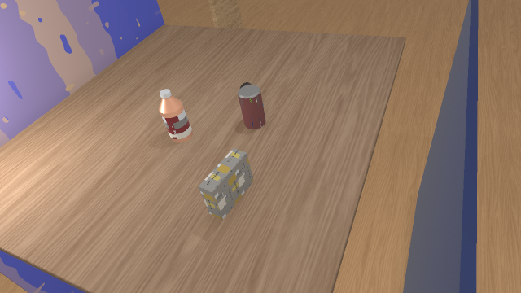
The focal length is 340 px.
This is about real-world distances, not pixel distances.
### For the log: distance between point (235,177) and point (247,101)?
10 inches

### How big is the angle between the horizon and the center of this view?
42 degrees

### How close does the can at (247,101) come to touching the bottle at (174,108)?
6 inches

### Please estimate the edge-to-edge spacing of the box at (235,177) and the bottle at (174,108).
10 inches

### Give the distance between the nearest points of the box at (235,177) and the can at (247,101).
7 inches

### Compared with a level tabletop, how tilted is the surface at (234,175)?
90 degrees

